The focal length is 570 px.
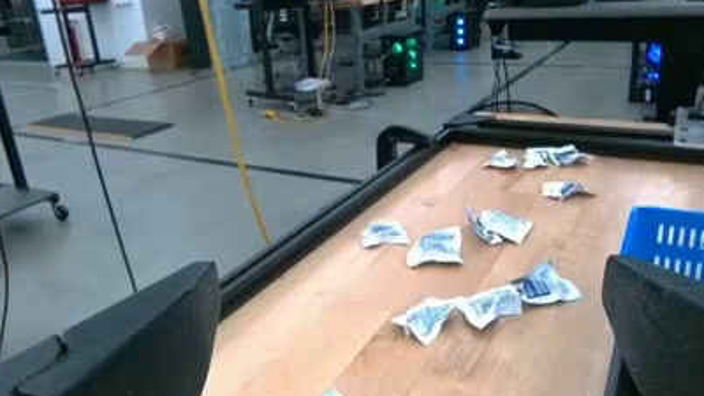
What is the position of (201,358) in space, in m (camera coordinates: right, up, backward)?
(-0.025, -0.027, -0.097)

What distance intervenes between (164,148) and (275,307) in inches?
108.60

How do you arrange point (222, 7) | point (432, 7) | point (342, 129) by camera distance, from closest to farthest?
1. point (342, 129)
2. point (222, 7)
3. point (432, 7)

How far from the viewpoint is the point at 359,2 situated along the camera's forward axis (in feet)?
10.922

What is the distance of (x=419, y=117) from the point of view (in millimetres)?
3220

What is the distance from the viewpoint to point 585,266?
1.488 feet

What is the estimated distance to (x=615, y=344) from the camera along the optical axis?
357 millimetres

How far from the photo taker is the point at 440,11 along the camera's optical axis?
4.349 meters

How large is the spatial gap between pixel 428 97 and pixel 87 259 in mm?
2314

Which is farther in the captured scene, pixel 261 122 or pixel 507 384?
pixel 261 122

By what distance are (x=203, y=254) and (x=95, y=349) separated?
195.3cm

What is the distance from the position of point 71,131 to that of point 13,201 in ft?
4.193

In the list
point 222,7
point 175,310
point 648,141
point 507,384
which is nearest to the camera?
point 175,310

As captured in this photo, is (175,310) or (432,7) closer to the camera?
(175,310)

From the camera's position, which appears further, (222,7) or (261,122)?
(222,7)

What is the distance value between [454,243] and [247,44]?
386.5 cm

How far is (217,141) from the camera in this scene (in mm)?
3017

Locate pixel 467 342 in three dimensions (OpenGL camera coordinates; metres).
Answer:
(0.075, -0.094, -0.376)

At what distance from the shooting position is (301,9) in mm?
3511

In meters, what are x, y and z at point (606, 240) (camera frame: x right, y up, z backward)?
(0.220, -0.036, -0.492)

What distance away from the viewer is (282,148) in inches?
113.72

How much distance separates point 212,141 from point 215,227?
39.59 inches

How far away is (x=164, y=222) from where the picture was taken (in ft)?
7.284
